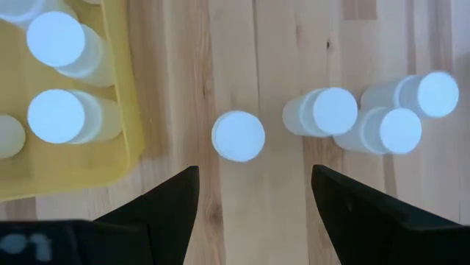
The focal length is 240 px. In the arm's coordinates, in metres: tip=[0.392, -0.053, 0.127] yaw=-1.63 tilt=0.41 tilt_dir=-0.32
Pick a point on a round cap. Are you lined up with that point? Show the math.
Round cap: at (237, 129)
Where the gripper would land: (233, 160)
Error right in the image ≈ -0.004 m
Error up in the image ≈ 0.026 m
Image right, in the arm's axes = (cos(yaw), sin(yaw)) = (cos(-1.63), sin(-1.63)) = (-0.059, -0.998)
Image up, in the arm's axes = (-sin(yaw), cos(yaw)) = (0.998, -0.059)
Move = error right × image right + error up × image up = -0.004 × (-0.059, -0.998) + 0.026 × (0.998, -0.059) = (0.026, 0.002) m
Target = tip + move = (0.392, -0.053) + (0.026, 0.002) = (0.418, -0.051) m
Distance to move = √(0.026² + 0.002²) = 0.026 m
Lined up (within 0.02 m)? 0.026 ≥ 0.02, so no
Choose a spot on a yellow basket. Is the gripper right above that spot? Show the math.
Yellow basket: at (51, 168)
Where the gripper would land: (233, 160)
Error right in the image ≈ -0.173 m
Error up in the image ≈ -0.006 m
Image right, in the arm's axes = (cos(yaw), sin(yaw)) = (cos(-1.63), sin(-1.63)) = (-0.059, -0.998)
Image up, in the arm's axes = (-sin(yaw), cos(yaw)) = (0.998, -0.059)
Move = error right × image right + error up × image up = -0.173 × (-0.059, -0.998) + (-0.006) × (0.998, -0.059) = (0.004, 0.173) m
Target = tip + move = (0.392, -0.053) + (0.004, 0.173) = (0.396, 0.120) m
Distance to move = √(0.004² + 0.173²) = 0.173 m
Lined up (within 0.02 m)? 0.173 ≥ 0.02, so no
